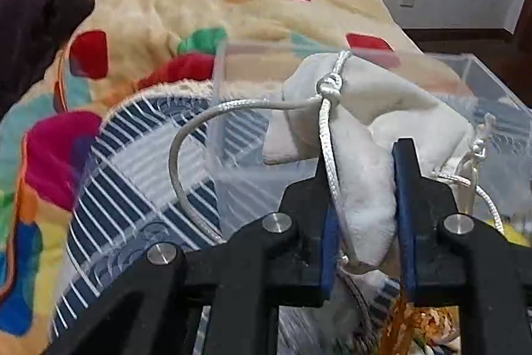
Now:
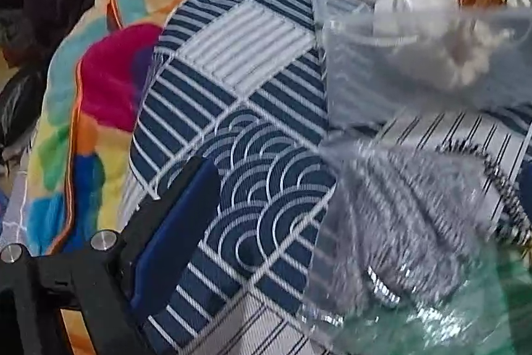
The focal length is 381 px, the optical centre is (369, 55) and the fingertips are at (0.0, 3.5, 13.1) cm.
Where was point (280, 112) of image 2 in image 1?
[186, 227]
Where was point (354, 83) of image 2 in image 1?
[240, 217]
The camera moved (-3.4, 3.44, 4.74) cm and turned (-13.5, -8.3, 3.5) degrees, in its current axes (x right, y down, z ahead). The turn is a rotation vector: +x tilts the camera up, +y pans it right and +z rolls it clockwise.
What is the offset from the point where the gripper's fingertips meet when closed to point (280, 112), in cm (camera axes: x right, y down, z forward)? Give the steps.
In image 1: (186, 227)
Lens distortion: too large to triangulate
Estimated depth ~ 20.0 cm
Right of the camera = (x - centre x) * depth / focal length = (280 - 369) * 20.0 / 381 = -4.7 cm
Down from the camera = (y - centre y) * depth / focal length = (112 - 55) * 20.0 / 381 = 3.0 cm
Offset = (right, down, depth) - fingertips = (-4.7, 3.0, 20.0) - (0.0, 3.5, 13.1) = (-4.7, -0.5, 6.9) cm
If I closed now, would that point be between the fingertips? no
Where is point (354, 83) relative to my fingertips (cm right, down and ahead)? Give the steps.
In image 1: (240, 217)
Lens distortion: too large to triangulate
Estimated depth ~ 17.9 cm
Right of the camera = (x - centre x) * depth / focal length = (354 - 369) * 17.9 / 381 = -0.7 cm
Down from the camera = (y - centre y) * depth / focal length = (83 - 55) * 17.9 / 381 = 1.3 cm
Offset = (right, down, depth) - fingertips = (-0.7, 1.3, 17.9) - (0.0, 3.5, 13.1) = (-0.7, -2.2, 4.8) cm
If I closed now, would that point be between the fingertips? no
